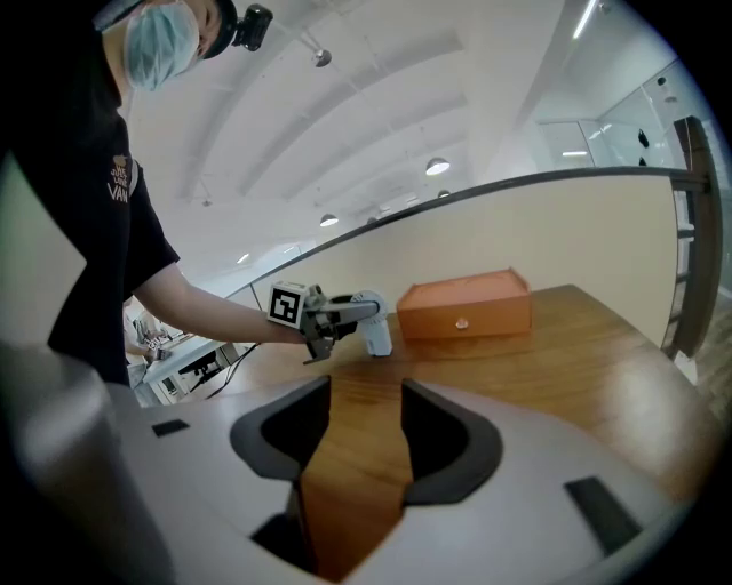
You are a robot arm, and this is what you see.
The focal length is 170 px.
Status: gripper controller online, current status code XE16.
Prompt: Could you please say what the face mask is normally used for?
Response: Covering the nose and mouth for protection

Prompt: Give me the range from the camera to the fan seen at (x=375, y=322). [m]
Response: roughly 0.31 meters

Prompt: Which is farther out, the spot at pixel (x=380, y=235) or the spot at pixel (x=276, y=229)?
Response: the spot at pixel (x=276, y=229)

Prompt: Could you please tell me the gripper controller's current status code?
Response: The gripper controller's current status code is XE16.

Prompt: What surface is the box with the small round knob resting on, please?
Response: It is resting on a brown wooden tabletop.

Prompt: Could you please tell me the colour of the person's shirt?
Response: Mostly black

